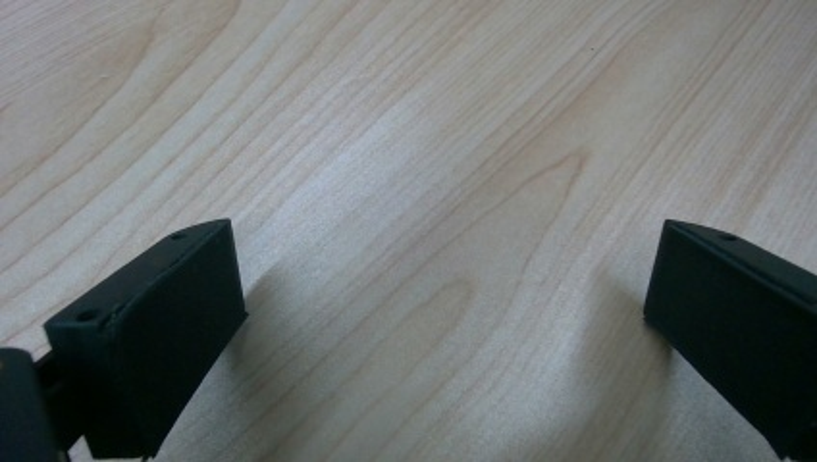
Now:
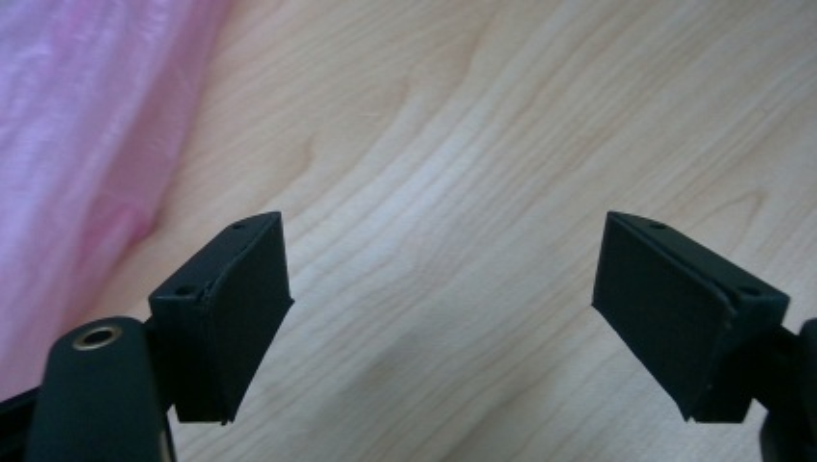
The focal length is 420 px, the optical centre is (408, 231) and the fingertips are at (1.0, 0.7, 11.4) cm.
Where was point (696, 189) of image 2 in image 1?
[508, 153]
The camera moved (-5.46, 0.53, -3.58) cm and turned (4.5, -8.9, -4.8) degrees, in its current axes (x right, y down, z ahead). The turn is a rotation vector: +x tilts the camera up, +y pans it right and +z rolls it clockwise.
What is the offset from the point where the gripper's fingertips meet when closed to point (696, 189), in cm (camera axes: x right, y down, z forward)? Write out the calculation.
Match in image 1: (508, 153)
Lens distortion: small
Without the rotation = (508, 153) rotated by (-4.5, 8.9, 4.8) degrees = (584, 195)
Shift in x = 584 - 696 = -112 px
Pixels from centre = 584 - 408 = 176 px
Depth = (focal length * move right - pixels from centre * move ahead) / shift = (420 * (-5.46) - 176 * (-3.58)) / (-112) = (-2293.2 - (-630.08)) / (-112) = -1663.12 / (-112) = 14.8 cm
Right of the camera ~ 10.3 cm
Down from the camera ~ -1.5 cm
Offset = (right, down, depth) - fingertips = (10.3, -1.5, 14.8) - (1.0, 0.7, 11.4) = (9.3, -2.2, 3.4) cm
Would the fingertips close on that exact spot? no
